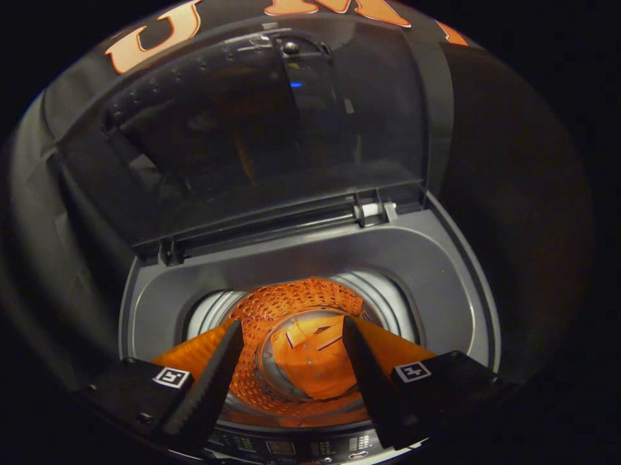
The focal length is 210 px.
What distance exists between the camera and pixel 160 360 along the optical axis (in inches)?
2.72

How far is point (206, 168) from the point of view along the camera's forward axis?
205mm

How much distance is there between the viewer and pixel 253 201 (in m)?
0.24

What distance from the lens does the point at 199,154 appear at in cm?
19.1

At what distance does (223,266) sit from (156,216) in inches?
5.26

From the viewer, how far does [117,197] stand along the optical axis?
0.20 meters

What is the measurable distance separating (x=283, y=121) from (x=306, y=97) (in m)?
0.04

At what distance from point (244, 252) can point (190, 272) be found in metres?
0.09

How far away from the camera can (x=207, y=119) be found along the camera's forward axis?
6.41 inches

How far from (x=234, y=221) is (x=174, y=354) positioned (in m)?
0.19

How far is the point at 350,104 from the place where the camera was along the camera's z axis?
0.17 metres

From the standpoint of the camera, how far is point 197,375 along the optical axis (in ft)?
0.22

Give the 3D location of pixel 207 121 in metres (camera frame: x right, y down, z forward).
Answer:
(-0.101, -0.132, 0.165)

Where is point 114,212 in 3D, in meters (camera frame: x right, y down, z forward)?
(-0.296, -0.038, 0.207)

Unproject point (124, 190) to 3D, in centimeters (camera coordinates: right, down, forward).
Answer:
(-25.2, -6.9, 19.3)

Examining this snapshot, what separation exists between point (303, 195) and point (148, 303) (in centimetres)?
25.1

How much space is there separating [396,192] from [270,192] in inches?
6.23

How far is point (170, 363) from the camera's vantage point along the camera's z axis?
7.0 centimetres
